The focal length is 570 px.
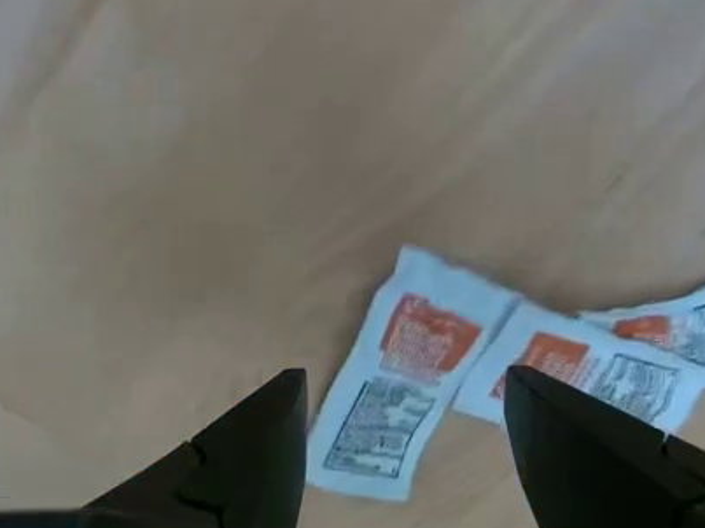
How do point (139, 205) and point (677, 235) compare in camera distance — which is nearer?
point (139, 205)

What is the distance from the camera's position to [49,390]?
122mm

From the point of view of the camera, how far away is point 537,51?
0.110 meters

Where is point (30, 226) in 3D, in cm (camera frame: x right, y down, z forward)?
(-6.2, -0.7, 10.9)

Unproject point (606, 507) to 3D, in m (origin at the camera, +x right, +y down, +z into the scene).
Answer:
(0.032, 0.031, 0.070)

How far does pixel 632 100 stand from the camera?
0.383ft

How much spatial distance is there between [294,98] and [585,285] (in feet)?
0.256

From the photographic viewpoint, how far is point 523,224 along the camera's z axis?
0.124 meters

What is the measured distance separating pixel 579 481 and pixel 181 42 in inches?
3.75

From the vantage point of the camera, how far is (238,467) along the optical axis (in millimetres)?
66

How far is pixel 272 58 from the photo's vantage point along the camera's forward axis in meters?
0.104

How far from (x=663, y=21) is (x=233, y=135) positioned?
86 mm

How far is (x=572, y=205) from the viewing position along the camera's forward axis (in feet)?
0.405

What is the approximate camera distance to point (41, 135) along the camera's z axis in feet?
0.337

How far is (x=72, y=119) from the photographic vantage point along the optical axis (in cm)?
10.3

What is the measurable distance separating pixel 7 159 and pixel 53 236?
16 mm

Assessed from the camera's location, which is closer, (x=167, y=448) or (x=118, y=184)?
(x=118, y=184)

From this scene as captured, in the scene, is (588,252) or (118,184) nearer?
(118,184)

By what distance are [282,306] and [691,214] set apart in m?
0.095

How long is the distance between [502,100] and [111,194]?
0.257 feet

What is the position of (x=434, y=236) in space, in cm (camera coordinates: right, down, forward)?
(1.8, -0.6, 12.2)
